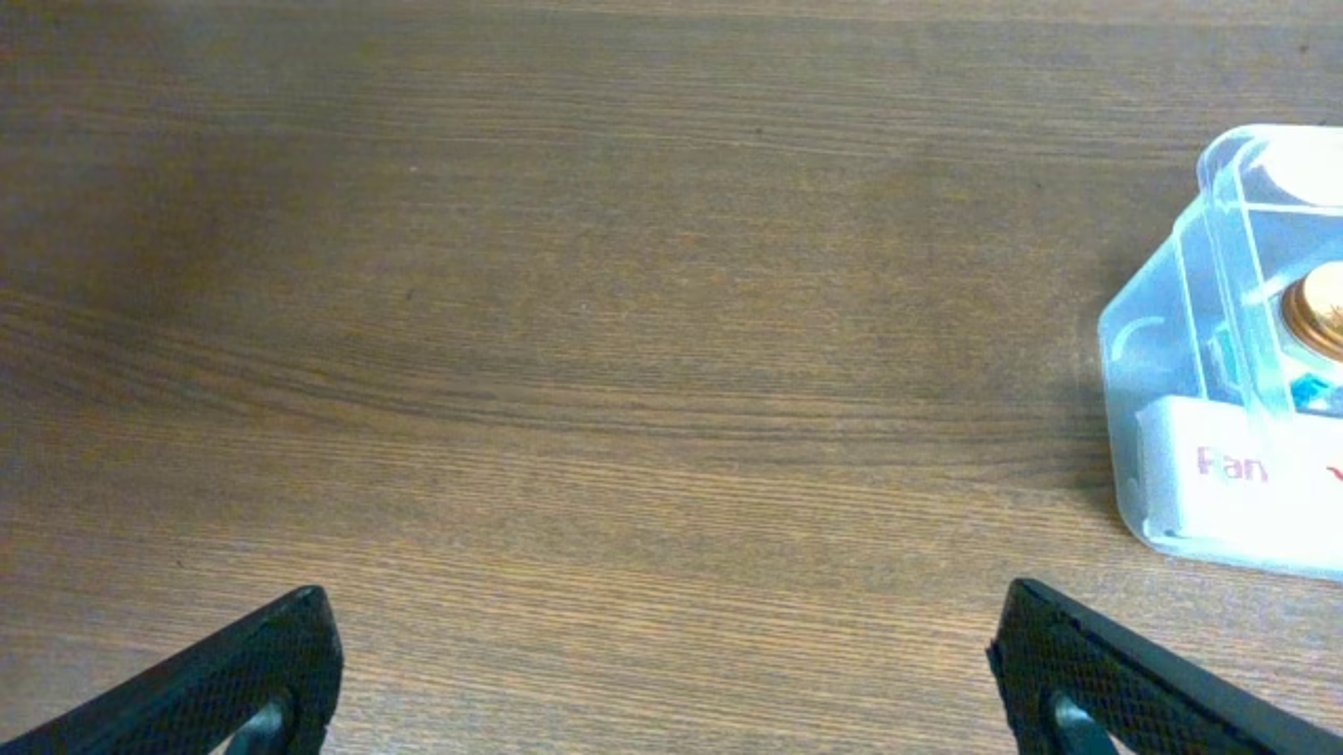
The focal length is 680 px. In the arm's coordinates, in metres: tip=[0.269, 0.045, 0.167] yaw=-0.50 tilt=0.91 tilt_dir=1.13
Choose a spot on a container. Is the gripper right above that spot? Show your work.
Container: at (1197, 338)
Going straight down, the gripper lands at: (703, 675)
Offset right in the image ≈ 0.186 m
Offset up in the image ≈ 0.113 m
Image right, in the arm's axes = (cos(yaw), sin(yaw)) = (cos(-0.50), sin(-0.50)) = (0.878, -0.479)
Image up, in the arm's axes = (-sin(yaw), cos(yaw)) = (0.479, 0.878)
Move = offset right × image right + offset up × image up = 0.186 × (0.878, -0.479) + 0.113 × (0.479, 0.878) = (0.217, 0.010) m
New position = tip + move = (0.269, 0.045) + (0.217, 0.010) = (0.486, 0.055) m
Distance to move = √(0.217² + 0.010²) = 0.217 m
Lined up (within 0.02 m)? 0.217 ≥ 0.02, so no
